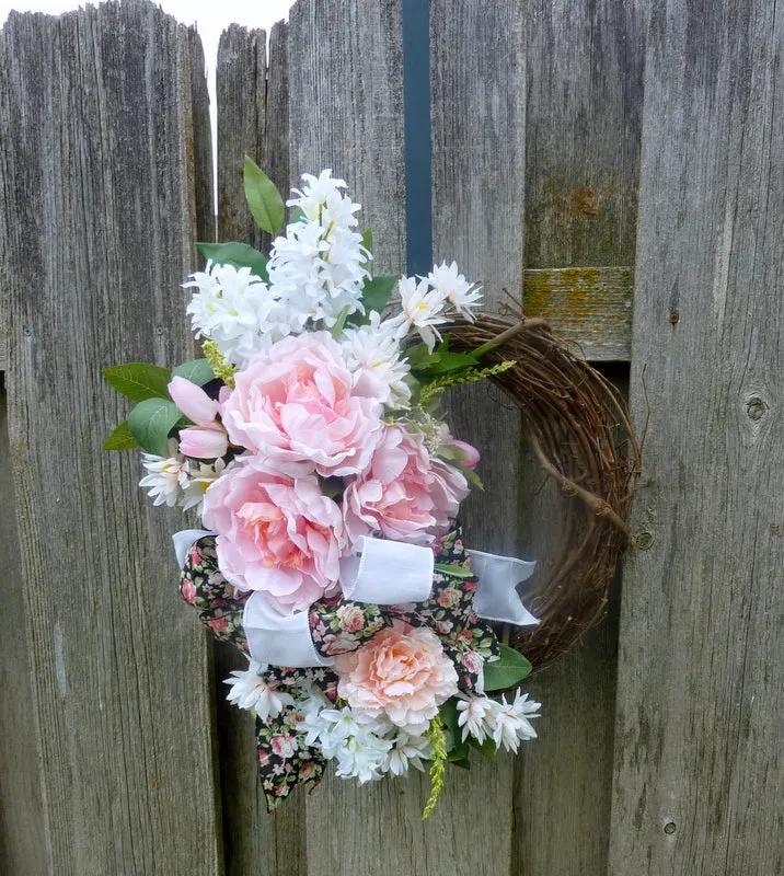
the wreath at pixel x=367, y=498 overall length (centimeters): 41.9
the wreath at pixel x=367, y=498 width estimate (centimeters): 28.9
farthest of the twig wreath frame and the wreath at pixel x=367, y=498: twig wreath frame
